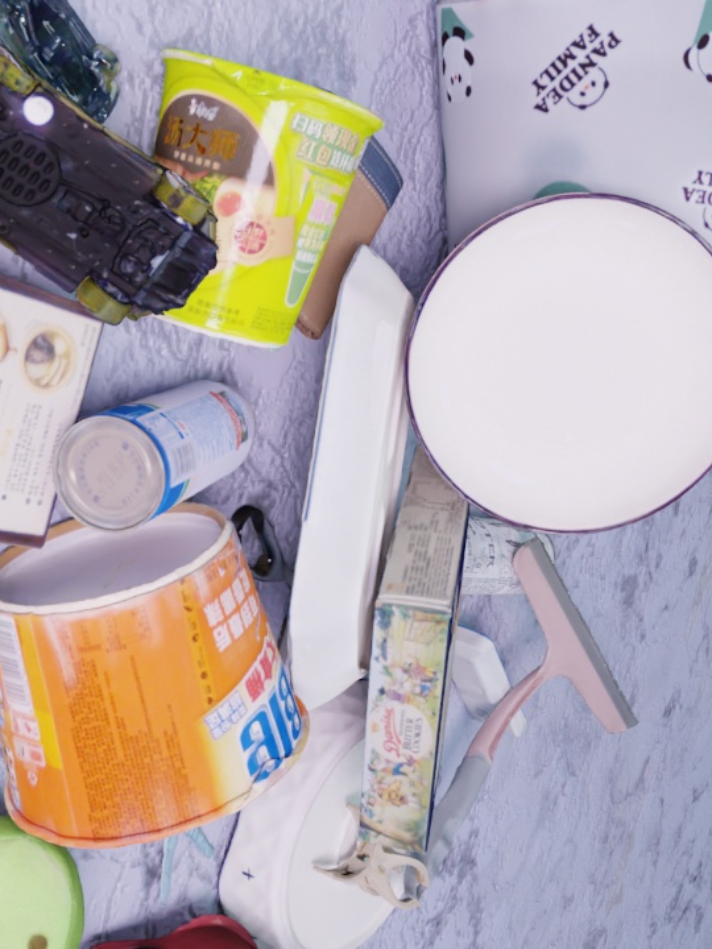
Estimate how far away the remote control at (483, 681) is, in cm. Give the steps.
Opposite edges: (470, 629), (514, 736)
Physical span across the view ≈ 9.1 cm
Apparent span = sqrt((514 - 470)^2 + (736 - 629)^2) = 116 px
Focal length ≈ 1210 px
Distance = focal length * physical span / apparent span = 1210 * 9.1 / 116 = 94.9 cm
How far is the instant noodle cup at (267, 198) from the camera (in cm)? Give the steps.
Opposite edges: (261, 69), (261, 347)
Physical span across the view ≈ 13.7 cm
Apparent span = 347 - 69 = 278 px
Distance = focal length * physical span / apparent span = 1210 * 13.7 / 278 = 59.6 cm
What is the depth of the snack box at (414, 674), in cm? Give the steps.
Opposite edges: (434, 466), (386, 847)
Physical span across the view ≈ 23.6 cm
Apparent span = sqrt((434 - 386)^2 + (847 - 466)^2) = 384 px
Distance = focal length * physical span / apparent span = 1210 * 23.6 / 384 = 74.4 cm
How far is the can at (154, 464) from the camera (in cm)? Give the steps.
Opposite edges: (57, 492), (254, 418)
Physical span across the view ≈ 10.2 cm
Apparent span = sqrt((254 - 57)^2 + (492 - 418)^2) = 210 px
Distance = focal length * physical span / apparent span = 1210 * 10.2 / 210 = 58.8 cm
